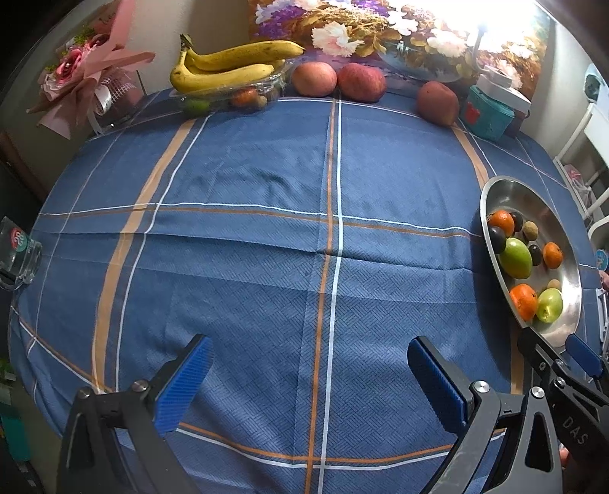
> Looking at this photo, what's the depth of the spot at (315, 420), in millimetres? No need to be exact.
It's 145mm away.
> Looking at this photo, what's the depth of the spot at (333, 372), in millimetres? No need to be exact.
It's 160mm away.
> Looking at this photo, what's the depth of the spot at (160, 212), in millimetres? No need to be exact.
It's 215mm away.
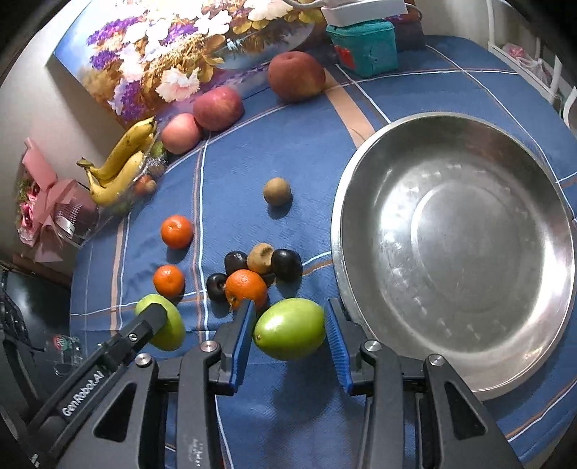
> Looking at this photo, what's the depth of the spot at (461, 220), in millimetres? No need to be exact.
It's 141mm away.
> Looking at this photo, what's the depth of the spot at (292, 282), in millimetres? No need to be exact.
It's 181mm away.
> Looking at this photo, what's the depth of the spot at (205, 100), in millimetres? No need to be exact.
It's 256mm away.
